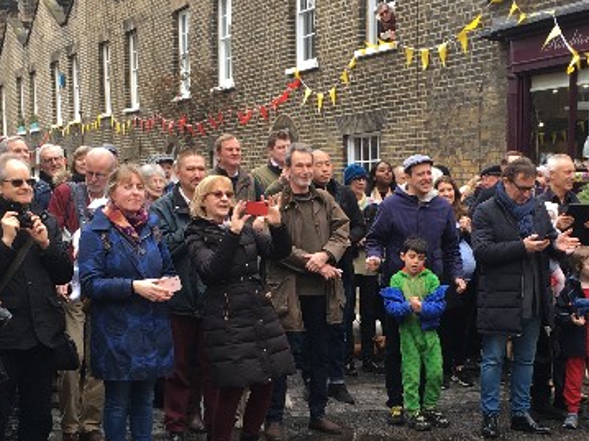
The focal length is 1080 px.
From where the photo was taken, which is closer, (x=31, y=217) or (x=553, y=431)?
(x=31, y=217)

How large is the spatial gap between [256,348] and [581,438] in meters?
2.70

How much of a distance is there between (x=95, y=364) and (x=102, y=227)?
0.84m

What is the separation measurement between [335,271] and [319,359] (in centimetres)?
75

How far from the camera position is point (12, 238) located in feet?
20.7

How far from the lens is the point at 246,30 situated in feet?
75.3

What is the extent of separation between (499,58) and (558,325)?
309 inches

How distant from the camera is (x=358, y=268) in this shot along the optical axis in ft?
34.2

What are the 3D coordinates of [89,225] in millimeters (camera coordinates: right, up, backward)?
(-1242, -37, -6656)

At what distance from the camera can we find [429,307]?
8.19 metres

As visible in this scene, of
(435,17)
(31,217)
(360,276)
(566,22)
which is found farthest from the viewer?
(435,17)

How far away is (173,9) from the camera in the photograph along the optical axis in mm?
26507

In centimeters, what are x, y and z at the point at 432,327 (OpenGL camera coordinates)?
(108, -83, -836)

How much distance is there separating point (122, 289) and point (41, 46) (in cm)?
3165

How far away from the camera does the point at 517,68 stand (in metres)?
15.0

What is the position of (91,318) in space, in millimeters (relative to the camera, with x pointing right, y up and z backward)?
(-1274, -622, -6814)

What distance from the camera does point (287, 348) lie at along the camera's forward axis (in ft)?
23.3

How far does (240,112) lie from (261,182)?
13660 mm

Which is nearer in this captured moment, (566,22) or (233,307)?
(233,307)

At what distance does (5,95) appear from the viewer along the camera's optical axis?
42171mm

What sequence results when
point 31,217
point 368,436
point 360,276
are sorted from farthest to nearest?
point 360,276 → point 368,436 → point 31,217

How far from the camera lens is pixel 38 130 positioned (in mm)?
36869
